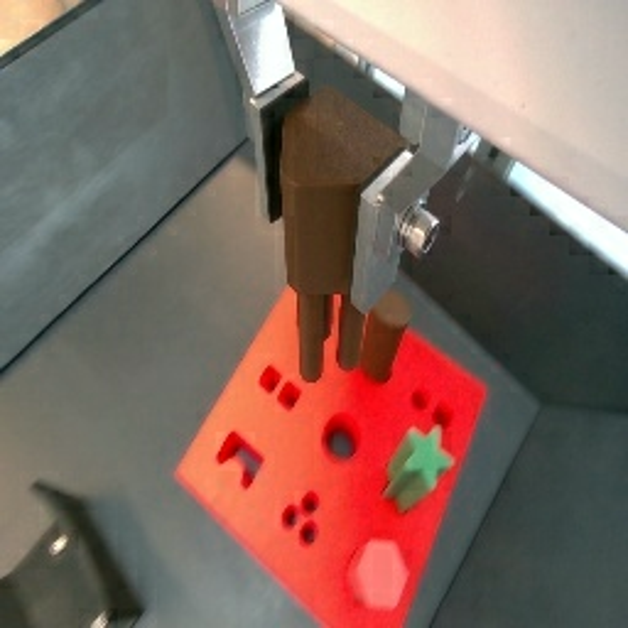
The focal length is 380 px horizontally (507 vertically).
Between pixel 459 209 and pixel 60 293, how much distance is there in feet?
1.613

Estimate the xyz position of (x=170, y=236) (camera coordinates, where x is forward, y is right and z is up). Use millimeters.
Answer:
(534, -191, 81)

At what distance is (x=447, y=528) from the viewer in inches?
15.61

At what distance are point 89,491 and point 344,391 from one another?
0.291 meters

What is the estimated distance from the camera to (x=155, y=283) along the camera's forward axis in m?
0.507

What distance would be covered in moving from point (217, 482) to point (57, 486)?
0.638 ft

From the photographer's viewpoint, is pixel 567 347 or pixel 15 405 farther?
pixel 15 405

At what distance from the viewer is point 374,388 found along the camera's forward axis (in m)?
0.401

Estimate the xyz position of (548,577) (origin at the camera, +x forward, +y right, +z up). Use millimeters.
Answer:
(327, 208, -171)

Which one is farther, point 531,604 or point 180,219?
point 180,219

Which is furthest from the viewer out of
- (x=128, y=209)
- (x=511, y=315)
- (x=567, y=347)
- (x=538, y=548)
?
(x=128, y=209)

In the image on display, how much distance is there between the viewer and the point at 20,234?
46.1 centimetres

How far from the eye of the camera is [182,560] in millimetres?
391

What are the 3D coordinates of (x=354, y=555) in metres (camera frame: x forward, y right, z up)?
(0.318, 0.040, -0.152)

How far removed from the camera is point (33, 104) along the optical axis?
459 mm

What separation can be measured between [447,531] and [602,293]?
22.7cm

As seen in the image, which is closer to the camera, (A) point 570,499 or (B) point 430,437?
(B) point 430,437

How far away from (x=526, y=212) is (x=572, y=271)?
0.194ft

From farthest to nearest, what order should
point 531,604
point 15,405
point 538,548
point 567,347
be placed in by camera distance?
point 15,405, point 567,347, point 538,548, point 531,604

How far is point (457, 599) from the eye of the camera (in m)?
0.363

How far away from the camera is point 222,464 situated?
14.77 inches

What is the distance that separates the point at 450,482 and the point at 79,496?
39.0 cm

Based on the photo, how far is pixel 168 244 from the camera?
1.737ft
